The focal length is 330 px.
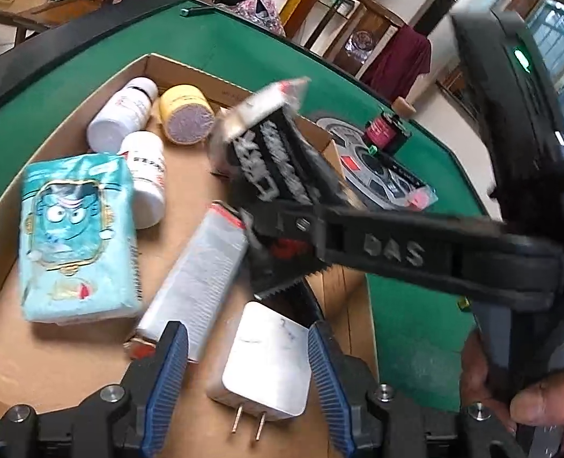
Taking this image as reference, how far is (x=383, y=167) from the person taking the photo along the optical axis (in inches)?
18.11

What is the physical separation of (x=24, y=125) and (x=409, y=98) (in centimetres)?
224.5

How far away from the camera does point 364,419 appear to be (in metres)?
0.07

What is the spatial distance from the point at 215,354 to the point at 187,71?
0.804ft

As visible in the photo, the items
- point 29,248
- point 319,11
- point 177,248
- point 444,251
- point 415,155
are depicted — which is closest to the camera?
point 444,251

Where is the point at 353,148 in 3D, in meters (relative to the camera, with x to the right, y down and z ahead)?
(0.099, -0.111, 0.442)

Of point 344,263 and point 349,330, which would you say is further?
point 349,330

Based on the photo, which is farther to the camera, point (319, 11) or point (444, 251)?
point (319, 11)

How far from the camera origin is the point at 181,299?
0.14m

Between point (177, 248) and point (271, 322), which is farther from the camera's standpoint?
point (177, 248)

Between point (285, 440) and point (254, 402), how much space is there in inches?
1.62

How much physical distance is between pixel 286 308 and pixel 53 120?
8.70 inches

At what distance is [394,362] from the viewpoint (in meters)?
0.23

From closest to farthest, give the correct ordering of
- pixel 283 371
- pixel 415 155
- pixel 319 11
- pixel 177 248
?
pixel 283 371 → pixel 177 248 → pixel 415 155 → pixel 319 11

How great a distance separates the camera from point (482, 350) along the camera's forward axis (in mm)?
111

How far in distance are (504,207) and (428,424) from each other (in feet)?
0.24

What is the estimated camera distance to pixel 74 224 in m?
0.12

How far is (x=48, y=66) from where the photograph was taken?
0.740ft

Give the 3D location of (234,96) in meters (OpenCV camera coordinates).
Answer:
(-0.043, -0.125, 0.293)

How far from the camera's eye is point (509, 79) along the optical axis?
0.265 ft

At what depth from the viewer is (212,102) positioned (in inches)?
11.64

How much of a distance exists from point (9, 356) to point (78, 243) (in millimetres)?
64

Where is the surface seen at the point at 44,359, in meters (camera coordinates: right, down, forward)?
(-0.105, 0.057, 0.110)
